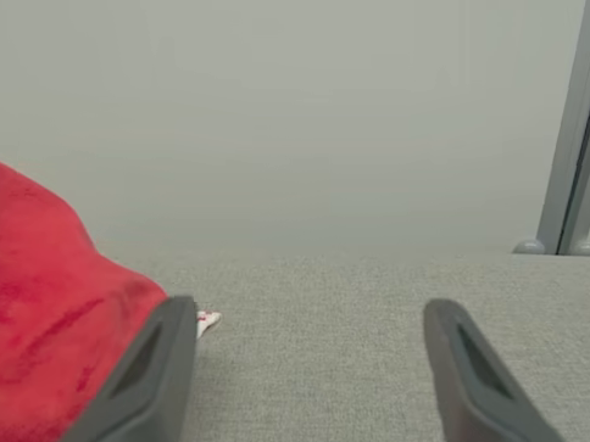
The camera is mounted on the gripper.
less depth (the point at [98, 20] vs the point at [496, 329]) - The point at [496, 329].
far object the point at [259, 434] vs the point at [304, 292] - The point at [304, 292].
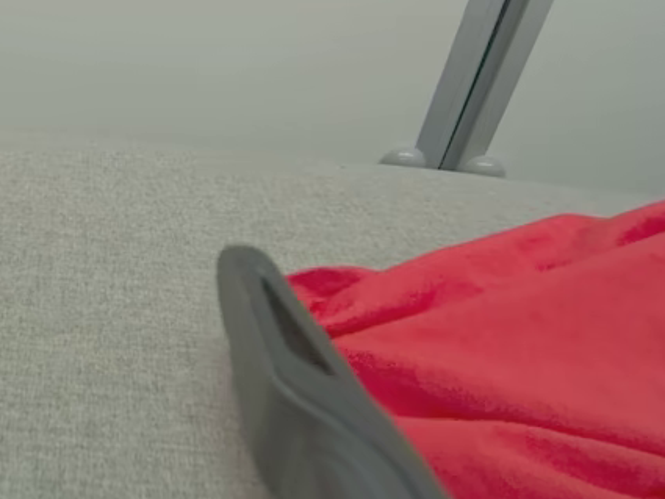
less depth (the point at [521, 260] vs the point at [88, 308]) - The point at [88, 308].
far object the point at [210, 158] vs the point at [404, 368] - The point at [210, 158].
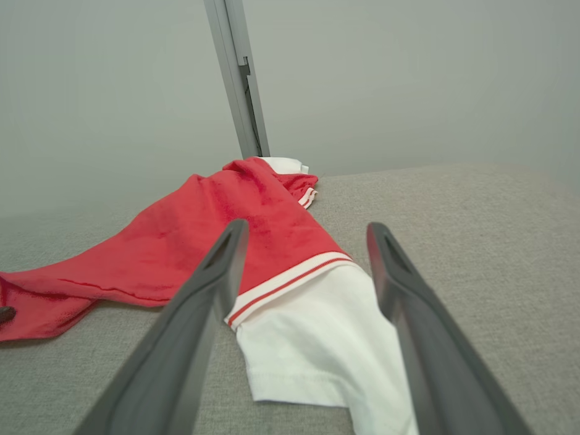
less depth (the garment at [183, 253] vs the point at [425, 14]) - The garment at [183, 253].
far object the point at [293, 97] vs the point at [500, 274] - The point at [293, 97].
